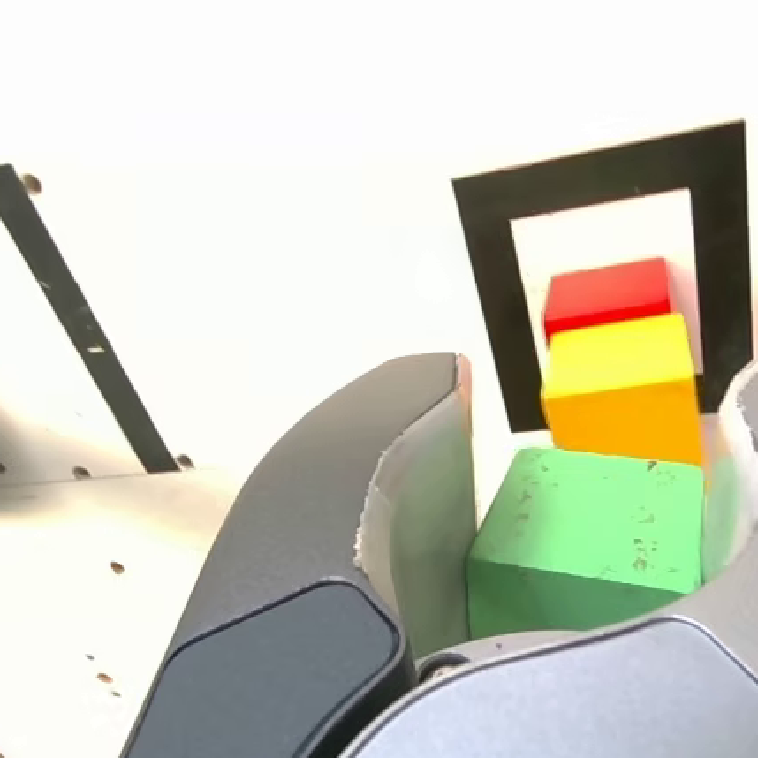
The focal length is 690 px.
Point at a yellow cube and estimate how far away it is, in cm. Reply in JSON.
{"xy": [619, 393], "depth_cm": 18.3}
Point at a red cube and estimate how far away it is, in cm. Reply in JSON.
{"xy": [619, 292], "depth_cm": 22.4}
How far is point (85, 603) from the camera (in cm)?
41.5
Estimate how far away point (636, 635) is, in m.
0.06
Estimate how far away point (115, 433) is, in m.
0.34
